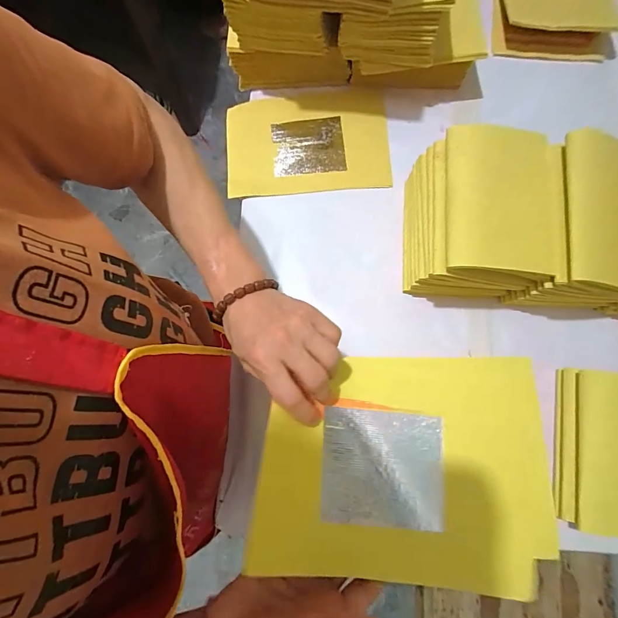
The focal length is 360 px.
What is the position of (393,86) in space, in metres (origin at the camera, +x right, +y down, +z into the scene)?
(0.127, -0.332, 0.531)

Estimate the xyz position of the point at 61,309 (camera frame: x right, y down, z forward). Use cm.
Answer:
(-11.6, 0.0, 16.7)

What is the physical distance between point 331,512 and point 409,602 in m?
1.255

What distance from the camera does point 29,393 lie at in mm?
155

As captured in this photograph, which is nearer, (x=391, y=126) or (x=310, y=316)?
(x=310, y=316)

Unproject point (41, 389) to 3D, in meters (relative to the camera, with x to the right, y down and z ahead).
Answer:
(-0.120, 0.036, 0.159)

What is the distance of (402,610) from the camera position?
115.9 centimetres

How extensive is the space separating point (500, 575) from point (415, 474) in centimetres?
9.2

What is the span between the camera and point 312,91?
1.773 feet

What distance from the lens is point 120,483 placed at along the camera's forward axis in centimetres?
19.3

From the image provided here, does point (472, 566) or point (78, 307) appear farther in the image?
point (472, 566)

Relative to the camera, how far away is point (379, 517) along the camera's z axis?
281mm

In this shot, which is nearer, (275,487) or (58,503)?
(58,503)

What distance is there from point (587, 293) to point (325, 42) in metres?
0.433

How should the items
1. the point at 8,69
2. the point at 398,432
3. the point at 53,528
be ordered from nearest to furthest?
the point at 53,528
the point at 8,69
the point at 398,432

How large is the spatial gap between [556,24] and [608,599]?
4.772 feet

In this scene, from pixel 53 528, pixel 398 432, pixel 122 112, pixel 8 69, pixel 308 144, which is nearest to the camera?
pixel 53 528

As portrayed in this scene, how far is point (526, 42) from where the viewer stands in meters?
0.534

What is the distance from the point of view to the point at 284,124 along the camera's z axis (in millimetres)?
527

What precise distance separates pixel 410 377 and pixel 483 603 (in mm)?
1127

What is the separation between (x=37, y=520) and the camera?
15.1cm

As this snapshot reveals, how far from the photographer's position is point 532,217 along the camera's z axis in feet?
1.288

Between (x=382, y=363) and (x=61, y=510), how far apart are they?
24.8cm
